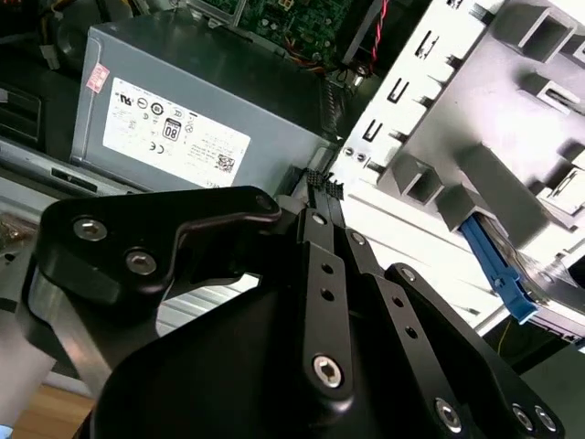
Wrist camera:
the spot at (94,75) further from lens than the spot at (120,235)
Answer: yes
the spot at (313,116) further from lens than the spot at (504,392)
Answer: yes
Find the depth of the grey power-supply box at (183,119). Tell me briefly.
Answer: Approximately 7.8 inches.
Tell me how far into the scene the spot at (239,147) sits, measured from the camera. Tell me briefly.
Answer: Looks like 8.1 inches.
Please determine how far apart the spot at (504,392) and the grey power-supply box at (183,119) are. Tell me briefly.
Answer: About 7.2 inches apart.
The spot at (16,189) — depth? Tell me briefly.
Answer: 8.6 inches.
